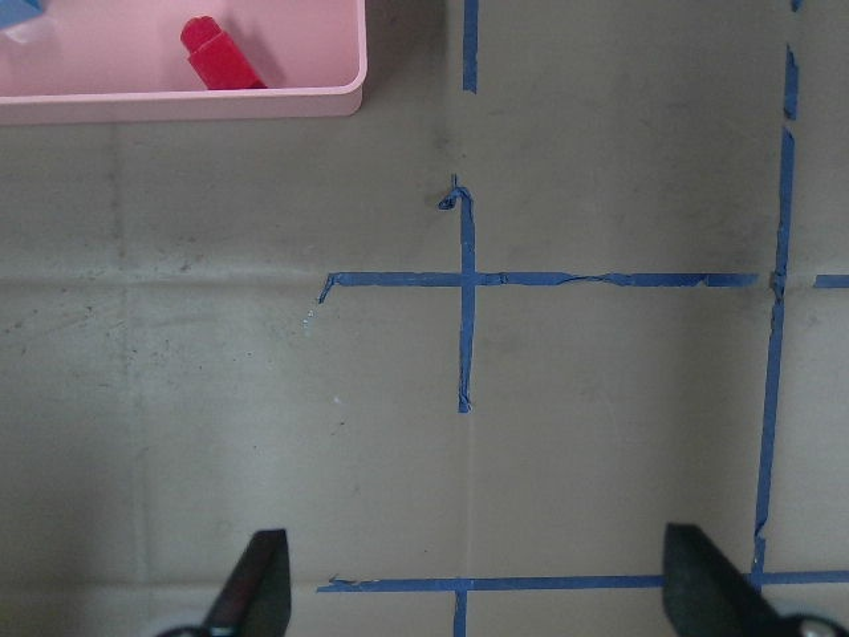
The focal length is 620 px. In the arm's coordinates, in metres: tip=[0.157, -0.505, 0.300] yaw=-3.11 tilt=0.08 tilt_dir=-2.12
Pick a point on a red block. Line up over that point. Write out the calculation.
Red block: pixel (216, 59)
Where the gripper would land: (428, 376)
Gap right in the image ≈ -0.134 m
Gap up in the image ≈ 0.219 m
Image right, in the arm's axes = (cos(yaw), sin(yaw)) = (cos(-3.11), sin(-3.11)) = (-1.000, -0.032)
Image up, in the arm's axes = (-sin(yaw), cos(yaw)) = (0.032, -1.000)
Move = gap right × image right + gap up × image up = -0.134 × (-1.000, -0.032) + 0.219 × (0.032, -1.000) = (0.141, -0.215) m
Target = tip + move = (0.157, -0.505) + (0.141, -0.215) = (0.298, -0.720) m
Distance to move = √(0.141² + (-0.215)²) = 0.257 m
Lined up already (within 0.02 m)? 0.257 ≥ 0.02, so no
